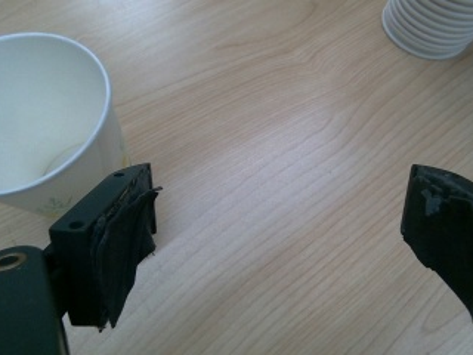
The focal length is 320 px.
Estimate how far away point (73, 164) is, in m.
0.112
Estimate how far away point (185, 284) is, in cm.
17.1
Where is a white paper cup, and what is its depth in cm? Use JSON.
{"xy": [30, 147], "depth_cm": 17.2}
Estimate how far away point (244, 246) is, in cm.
18.1
